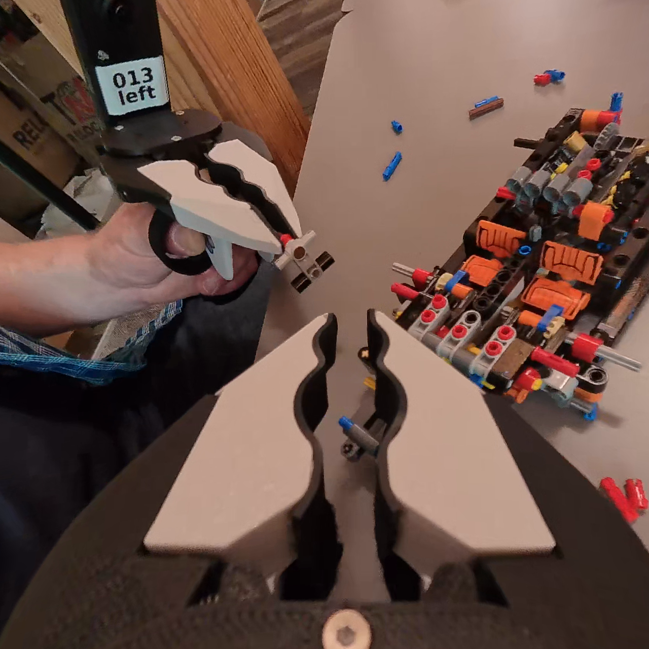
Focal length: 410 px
range to the spot at 584,117 (meters): 0.22
distance camera to the spot at 638,180 (meters): 0.17
point-to-point distance the spot at 72,153–the spot at 584,117 (meters): 3.19
farthest of the spot at 189,554 and the spot at 114,209: spot at 114,209
camera depth of the spot at 321,41 (meters): 2.66
